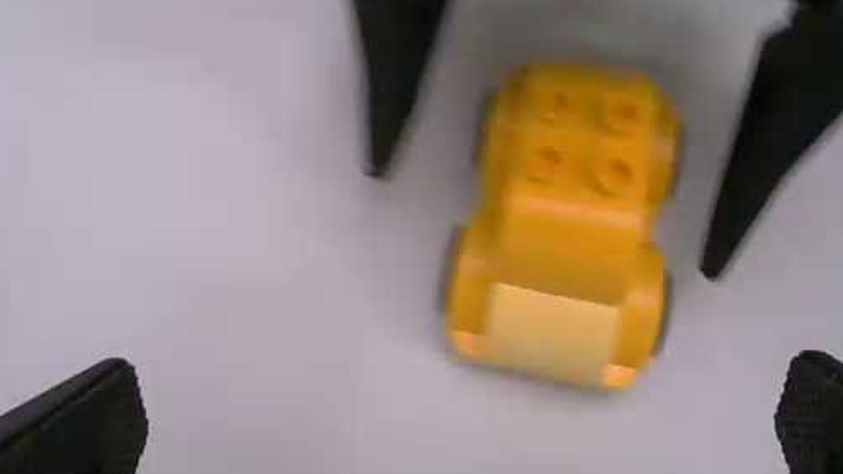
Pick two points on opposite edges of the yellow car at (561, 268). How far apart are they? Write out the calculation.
Real size ~ 8.4 cm
Opposite edges: (541, 378), (598, 66)
Size in the image = sqrt((598 - 541)**2 + (378 - 66)**2) = 317 px
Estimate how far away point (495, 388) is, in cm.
19.1
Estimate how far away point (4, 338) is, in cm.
19.9
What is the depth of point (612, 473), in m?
0.181
